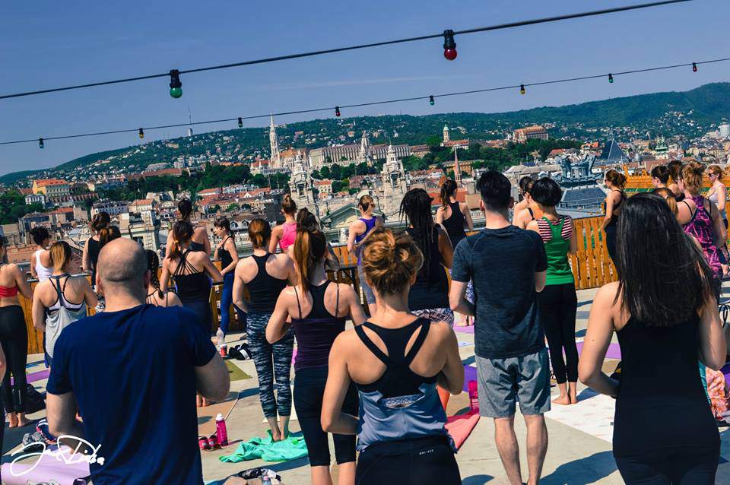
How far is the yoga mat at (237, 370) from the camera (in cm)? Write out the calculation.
Opposite edges: (226, 360), (249, 378)
Actual span ≈ 30.6 cm
Apparent span = √((249 − 226)² + (378 − 360)²) = 29 px
Focal length ≈ 760 px
Distance from the camera = focal length × actual span / apparent span = 760 × 30.6 / 29 = 801.9 cm
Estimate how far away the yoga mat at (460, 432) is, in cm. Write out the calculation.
Opposite edges: (457, 414), (457, 449)
Actual span ≈ 24.7 cm
Apparent span = 449 − 414 = 35 px
Distance from the camera = focal length × actual span / apparent span = 760 × 24.7 / 35 = 536.3 cm
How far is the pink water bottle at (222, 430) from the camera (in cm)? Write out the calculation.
Opposite edges: (219, 413), (223, 446)
Actual span ≈ 24.2 cm
Apparent span = √((223 − 219)² + (446 − 413)²) = 33 px
Distance from the camera = focal length × actual span / apparent span = 760 × 24.2 / 33 = 557.3 cm
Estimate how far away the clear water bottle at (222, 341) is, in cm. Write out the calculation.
Opposite edges: (220, 328), (223, 357)
Actual span ≈ 34.6 cm
Apparent span = √((223 − 220)² + (357 − 328)²) = 29 px
Distance from the camera = focal length × actual span / apparent span = 760 × 34.6 / 29 = 906.8 cm
